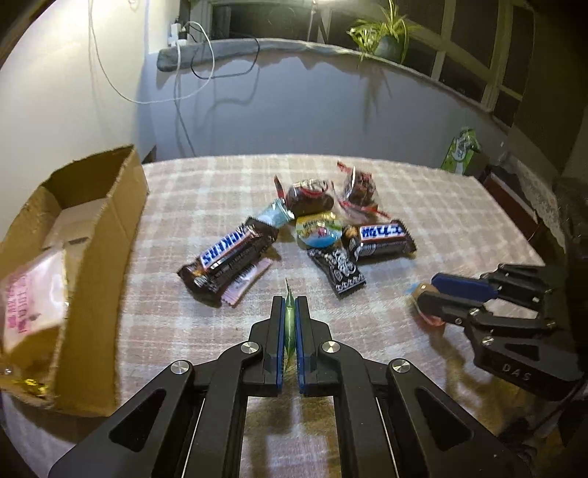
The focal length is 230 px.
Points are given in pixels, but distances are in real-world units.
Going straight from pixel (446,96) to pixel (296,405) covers 0.994m.
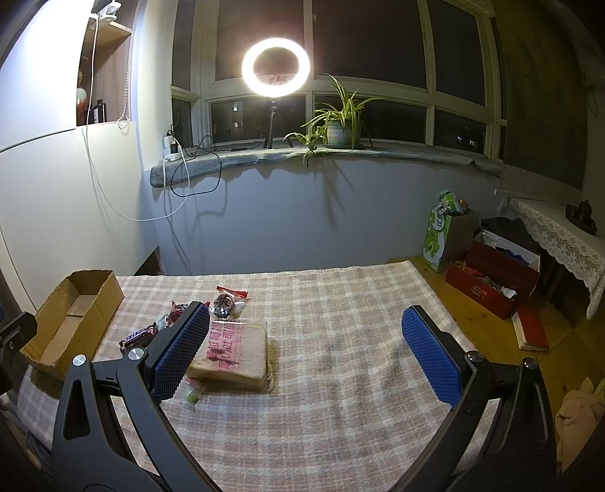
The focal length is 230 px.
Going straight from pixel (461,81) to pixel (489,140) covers 0.564m.
